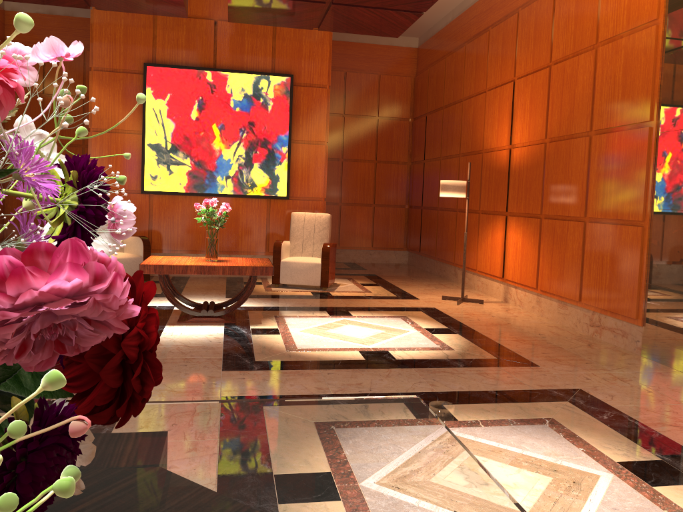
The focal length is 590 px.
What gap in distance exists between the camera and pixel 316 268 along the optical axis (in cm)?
747

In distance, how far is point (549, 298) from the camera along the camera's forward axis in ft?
20.3

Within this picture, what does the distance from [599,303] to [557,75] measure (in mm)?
2384

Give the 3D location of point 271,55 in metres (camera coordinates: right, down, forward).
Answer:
(-0.97, -2.46, 8.22)

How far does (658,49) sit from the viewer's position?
466 cm

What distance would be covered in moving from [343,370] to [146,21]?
5.97 m

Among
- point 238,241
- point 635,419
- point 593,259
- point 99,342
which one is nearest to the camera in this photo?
point 99,342

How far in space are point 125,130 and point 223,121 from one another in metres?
1.30

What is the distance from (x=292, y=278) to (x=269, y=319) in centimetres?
191

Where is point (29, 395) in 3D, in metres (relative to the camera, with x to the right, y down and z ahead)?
(-0.25, 0.13, 0.48)

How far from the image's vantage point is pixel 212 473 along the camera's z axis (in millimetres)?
911

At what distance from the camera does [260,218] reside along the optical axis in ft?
27.3

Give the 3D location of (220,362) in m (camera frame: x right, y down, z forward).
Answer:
(-0.84, 0.91, 4.12)

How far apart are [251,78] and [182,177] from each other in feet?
5.43

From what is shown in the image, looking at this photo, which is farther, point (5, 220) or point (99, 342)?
point (5, 220)

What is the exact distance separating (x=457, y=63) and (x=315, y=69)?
7.06 ft

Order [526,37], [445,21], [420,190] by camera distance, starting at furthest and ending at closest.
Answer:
[420,190]
[445,21]
[526,37]

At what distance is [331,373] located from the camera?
156 inches

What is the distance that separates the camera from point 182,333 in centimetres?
491

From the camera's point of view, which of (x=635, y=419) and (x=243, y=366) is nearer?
(x=635, y=419)

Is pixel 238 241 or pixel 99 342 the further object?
pixel 238 241

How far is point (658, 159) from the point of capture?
465 centimetres

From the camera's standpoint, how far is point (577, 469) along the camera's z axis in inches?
105
